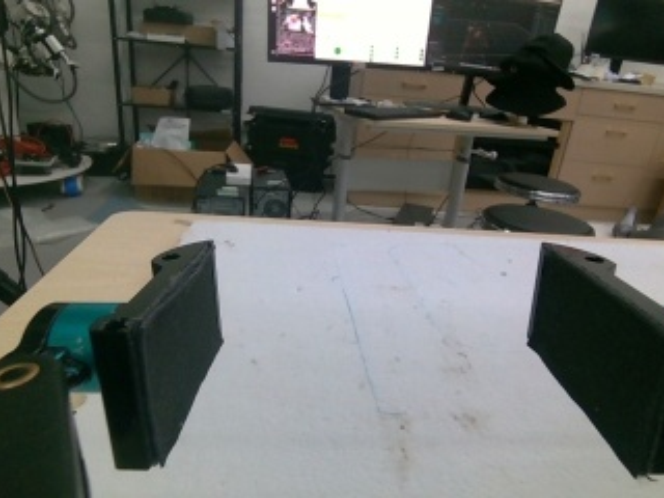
1. What depth does the camera see point (108, 349) at?
It's 68 mm away.
2. What depth does the camera see point (596, 279) at?
It's 86 mm away.
3. What depth does the camera see point (343, 405) at?
It's 219 mm away.
4. What depth does the camera see point (328, 328) at?
It's 282 mm away.
5. What depth does the camera see point (196, 54) at?
It's 3063 mm away.
6. What depth does the camera see point (320, 28) at?
It's 1652 mm away.
